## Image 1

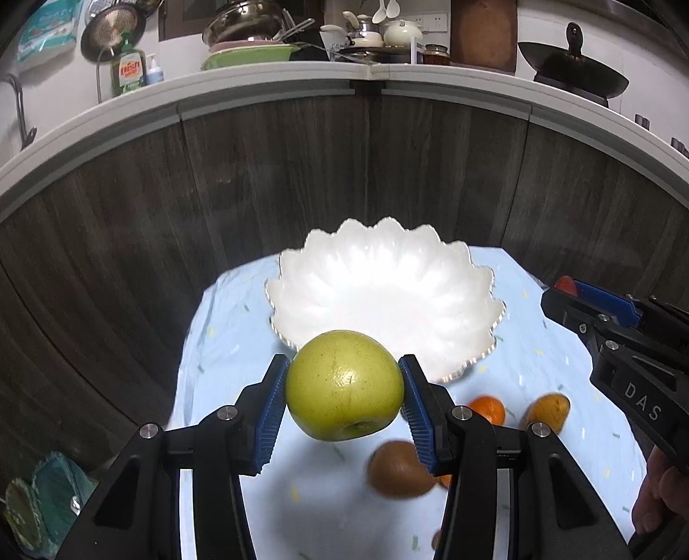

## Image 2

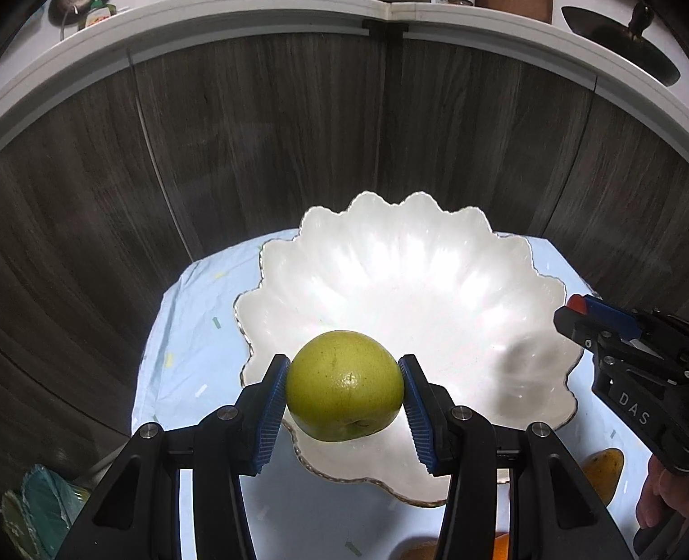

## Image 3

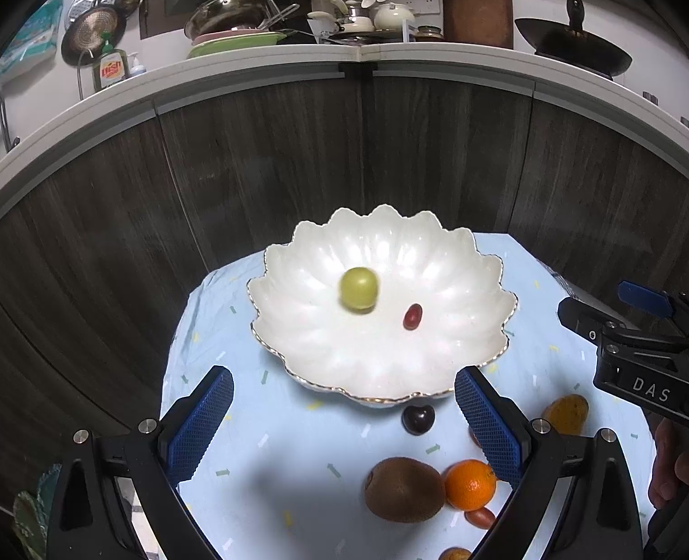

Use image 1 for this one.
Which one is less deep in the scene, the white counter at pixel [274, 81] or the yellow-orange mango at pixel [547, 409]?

The yellow-orange mango

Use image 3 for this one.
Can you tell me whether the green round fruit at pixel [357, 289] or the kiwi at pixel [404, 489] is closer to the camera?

The kiwi

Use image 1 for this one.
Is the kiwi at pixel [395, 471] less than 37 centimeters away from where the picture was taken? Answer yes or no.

Yes

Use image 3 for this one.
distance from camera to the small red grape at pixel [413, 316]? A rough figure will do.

30 centimeters

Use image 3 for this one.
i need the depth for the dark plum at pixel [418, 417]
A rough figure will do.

21 centimeters

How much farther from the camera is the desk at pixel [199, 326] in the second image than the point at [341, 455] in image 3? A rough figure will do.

4 centimeters

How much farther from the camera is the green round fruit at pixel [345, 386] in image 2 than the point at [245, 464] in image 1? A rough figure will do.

3 centimeters

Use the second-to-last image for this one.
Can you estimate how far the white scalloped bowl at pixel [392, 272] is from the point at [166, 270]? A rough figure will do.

33 centimeters

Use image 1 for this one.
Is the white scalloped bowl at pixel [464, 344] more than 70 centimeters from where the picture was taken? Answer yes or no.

No

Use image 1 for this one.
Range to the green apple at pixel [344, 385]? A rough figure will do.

9 centimeters

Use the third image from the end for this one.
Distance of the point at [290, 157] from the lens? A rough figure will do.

52 centimeters

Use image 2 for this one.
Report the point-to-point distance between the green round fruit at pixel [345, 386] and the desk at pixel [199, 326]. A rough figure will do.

21 centimeters

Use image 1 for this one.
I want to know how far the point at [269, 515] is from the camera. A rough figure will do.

17 centimeters

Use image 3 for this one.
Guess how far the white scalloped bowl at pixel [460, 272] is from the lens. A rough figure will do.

33 centimeters

